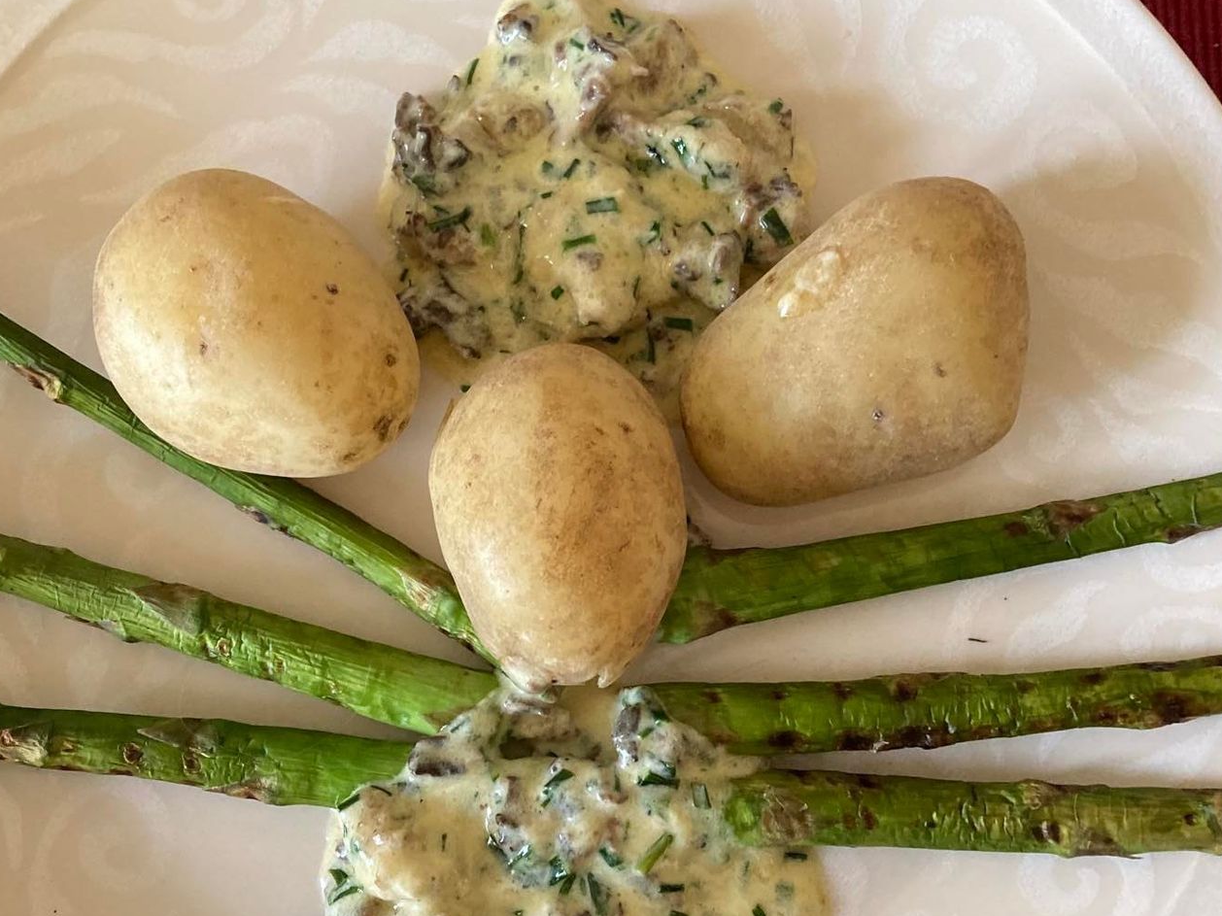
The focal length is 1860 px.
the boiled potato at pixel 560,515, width About 4.0 centimetres
